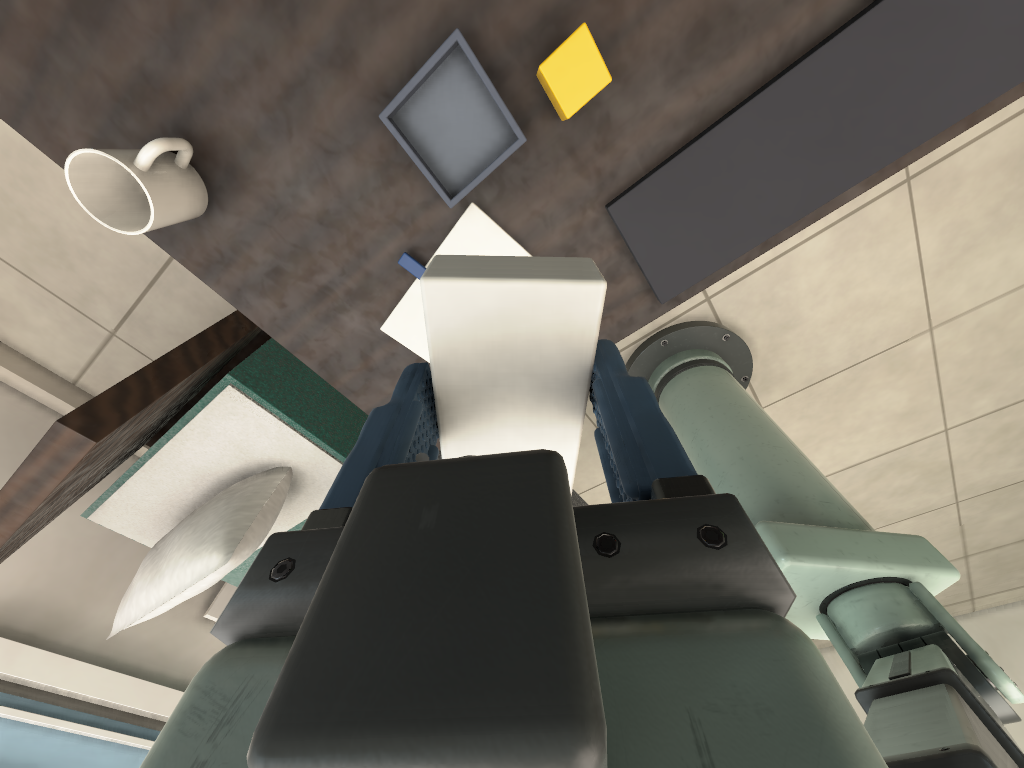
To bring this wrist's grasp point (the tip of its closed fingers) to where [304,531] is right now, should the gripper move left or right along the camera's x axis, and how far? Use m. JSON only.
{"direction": "left", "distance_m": 0.043}

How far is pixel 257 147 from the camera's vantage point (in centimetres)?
41.4

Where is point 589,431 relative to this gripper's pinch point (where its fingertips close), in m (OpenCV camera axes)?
(0.340, 0.210, 1.453)

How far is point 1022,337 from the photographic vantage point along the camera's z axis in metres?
1.35

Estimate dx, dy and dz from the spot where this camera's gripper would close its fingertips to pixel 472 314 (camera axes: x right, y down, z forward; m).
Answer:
(-0.013, -0.021, -0.036)

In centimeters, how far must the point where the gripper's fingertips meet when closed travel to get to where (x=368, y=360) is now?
46.4

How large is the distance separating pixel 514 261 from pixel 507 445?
0.242 ft

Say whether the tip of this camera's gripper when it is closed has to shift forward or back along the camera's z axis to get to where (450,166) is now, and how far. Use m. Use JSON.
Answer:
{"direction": "forward", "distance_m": 0.258}

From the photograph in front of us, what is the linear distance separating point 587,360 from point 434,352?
0.06m

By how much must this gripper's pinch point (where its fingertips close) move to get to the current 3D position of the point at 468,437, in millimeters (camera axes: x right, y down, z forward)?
(-18, 24, -5)

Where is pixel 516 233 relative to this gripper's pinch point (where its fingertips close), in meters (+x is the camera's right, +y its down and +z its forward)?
(0.006, -0.187, 0.304)

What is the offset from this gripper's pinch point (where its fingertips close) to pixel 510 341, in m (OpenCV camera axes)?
(0.000, -0.013, -0.031)

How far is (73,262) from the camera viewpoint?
1219 millimetres

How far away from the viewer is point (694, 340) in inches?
51.71

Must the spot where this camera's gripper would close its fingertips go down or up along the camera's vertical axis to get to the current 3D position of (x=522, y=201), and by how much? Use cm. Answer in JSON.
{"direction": "up", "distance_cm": 21.8}

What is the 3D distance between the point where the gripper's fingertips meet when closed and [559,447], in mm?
35

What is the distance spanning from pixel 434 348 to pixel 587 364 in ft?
0.18

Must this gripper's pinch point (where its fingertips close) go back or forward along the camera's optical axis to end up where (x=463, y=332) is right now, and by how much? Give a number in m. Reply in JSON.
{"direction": "back", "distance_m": 0.033}

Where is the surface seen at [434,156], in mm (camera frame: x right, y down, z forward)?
(-87, -254, 411)

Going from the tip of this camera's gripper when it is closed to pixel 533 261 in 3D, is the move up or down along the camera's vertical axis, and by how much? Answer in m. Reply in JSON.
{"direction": "up", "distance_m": 0.042}
